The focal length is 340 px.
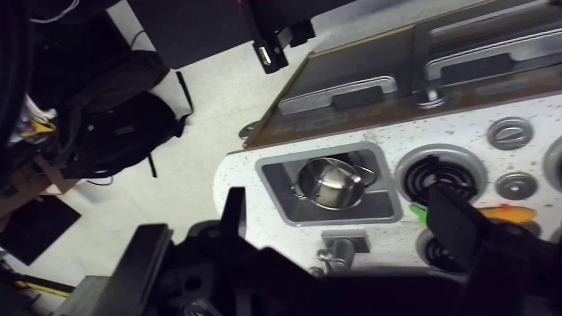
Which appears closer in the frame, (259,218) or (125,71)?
(259,218)

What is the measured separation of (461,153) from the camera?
511 millimetres

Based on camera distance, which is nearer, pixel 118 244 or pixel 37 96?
pixel 37 96

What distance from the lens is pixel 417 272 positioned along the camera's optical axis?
70.7 centimetres

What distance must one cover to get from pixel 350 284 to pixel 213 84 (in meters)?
1.42

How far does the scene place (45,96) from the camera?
1029 millimetres

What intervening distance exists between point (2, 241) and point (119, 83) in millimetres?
944

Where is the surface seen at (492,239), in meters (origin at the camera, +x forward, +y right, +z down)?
(0.110, 0.069, 0.027)

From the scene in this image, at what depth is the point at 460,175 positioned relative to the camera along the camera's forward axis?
0.53 meters

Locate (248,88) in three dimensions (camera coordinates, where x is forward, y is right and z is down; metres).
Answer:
(1.392, -0.132, -0.286)

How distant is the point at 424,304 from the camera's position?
0.08 m

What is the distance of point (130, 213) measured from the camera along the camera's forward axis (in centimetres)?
225.6

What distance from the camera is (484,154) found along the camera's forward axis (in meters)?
0.51

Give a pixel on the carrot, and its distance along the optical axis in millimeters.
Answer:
[511,214], 531 millimeters

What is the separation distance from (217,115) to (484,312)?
1.51 metres

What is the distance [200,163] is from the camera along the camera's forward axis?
1747mm

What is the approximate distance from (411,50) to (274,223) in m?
0.49

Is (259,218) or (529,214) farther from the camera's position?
(259,218)
